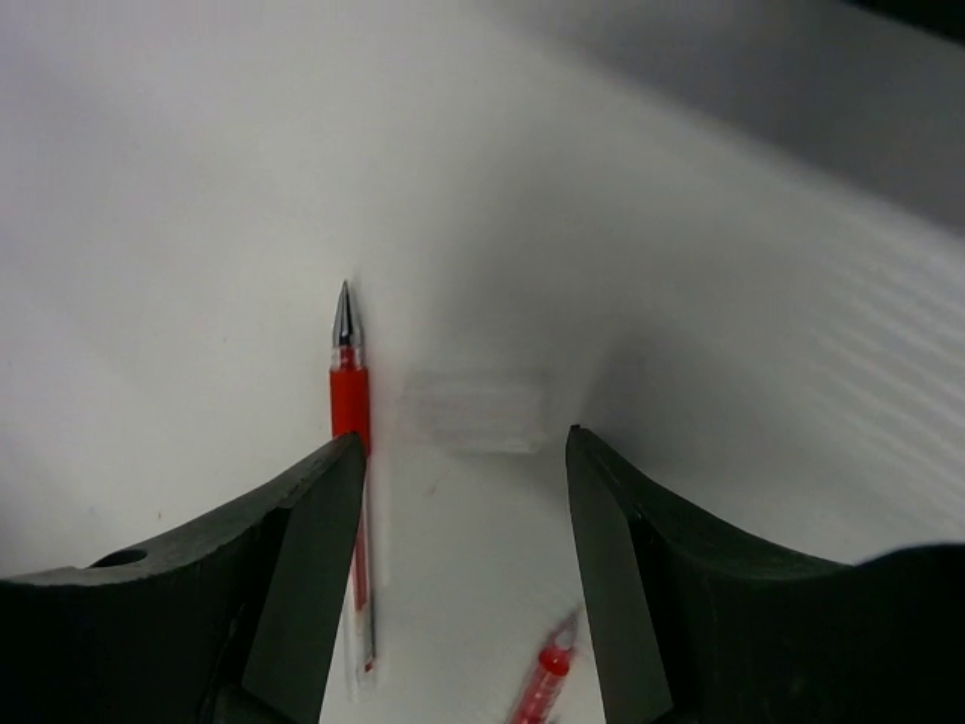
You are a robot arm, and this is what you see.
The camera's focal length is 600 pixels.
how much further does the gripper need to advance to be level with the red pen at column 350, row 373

Along where the gripper points, the separation between its tips and the red pen at column 350, row 373 is 2.8 centimetres.

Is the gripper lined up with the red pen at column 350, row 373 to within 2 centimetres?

No.

